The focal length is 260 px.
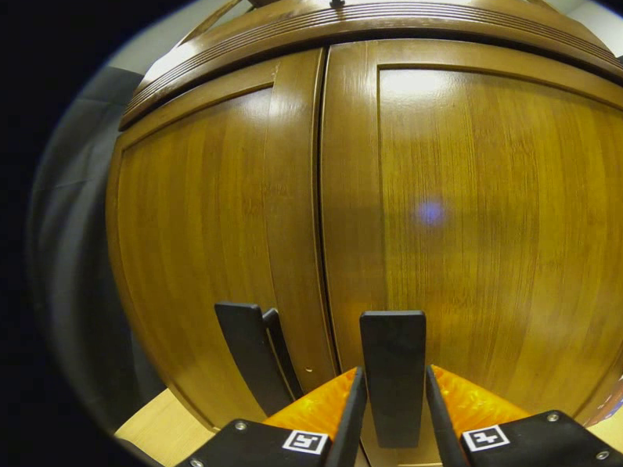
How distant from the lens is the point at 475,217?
0.118 meters

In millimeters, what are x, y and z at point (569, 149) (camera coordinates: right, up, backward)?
(167, 76, -92)

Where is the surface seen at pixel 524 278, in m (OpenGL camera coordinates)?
(0.134, -0.032, -0.113)

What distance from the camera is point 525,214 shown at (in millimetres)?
107

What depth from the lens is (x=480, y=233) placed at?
0.387 feet

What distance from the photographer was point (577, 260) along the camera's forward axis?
0.324 feet

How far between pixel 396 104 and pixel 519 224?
11.2 cm

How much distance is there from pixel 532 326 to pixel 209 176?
0.888 ft

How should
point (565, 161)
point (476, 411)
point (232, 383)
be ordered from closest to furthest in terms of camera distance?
1. point (476, 411)
2. point (565, 161)
3. point (232, 383)

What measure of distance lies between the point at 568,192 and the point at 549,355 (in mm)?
154

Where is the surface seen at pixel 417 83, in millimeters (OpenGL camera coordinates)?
(55, 108, -118)

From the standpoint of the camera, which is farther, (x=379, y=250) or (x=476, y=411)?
(x=379, y=250)

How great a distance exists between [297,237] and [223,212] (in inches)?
2.62

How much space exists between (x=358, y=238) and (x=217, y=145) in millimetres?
130

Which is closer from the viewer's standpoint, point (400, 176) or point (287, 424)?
point (287, 424)

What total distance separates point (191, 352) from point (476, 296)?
0.267 metres

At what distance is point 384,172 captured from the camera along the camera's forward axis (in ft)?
0.433

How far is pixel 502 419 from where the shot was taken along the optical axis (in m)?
0.046

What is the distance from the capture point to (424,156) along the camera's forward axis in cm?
12.4

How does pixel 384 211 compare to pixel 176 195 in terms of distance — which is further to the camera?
pixel 176 195

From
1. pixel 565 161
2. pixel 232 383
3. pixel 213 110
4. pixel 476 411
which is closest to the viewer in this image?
pixel 476 411

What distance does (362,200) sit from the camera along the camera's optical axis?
13.2 cm

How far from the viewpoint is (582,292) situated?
0.097 metres
